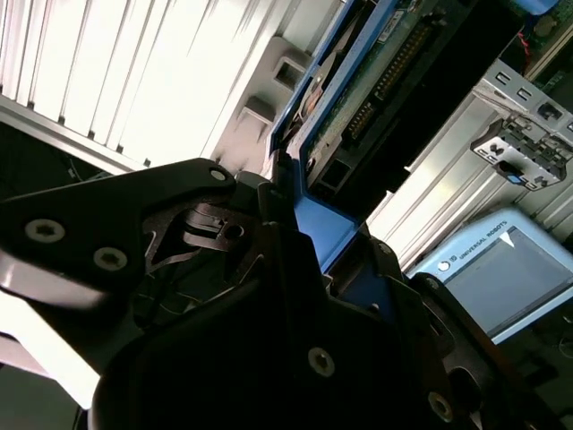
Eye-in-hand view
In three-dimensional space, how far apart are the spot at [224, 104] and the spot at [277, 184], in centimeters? approximately 34.8 cm
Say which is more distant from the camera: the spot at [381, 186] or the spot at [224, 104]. the spot at [224, 104]
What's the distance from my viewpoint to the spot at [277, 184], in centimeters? approximately 13.0 cm
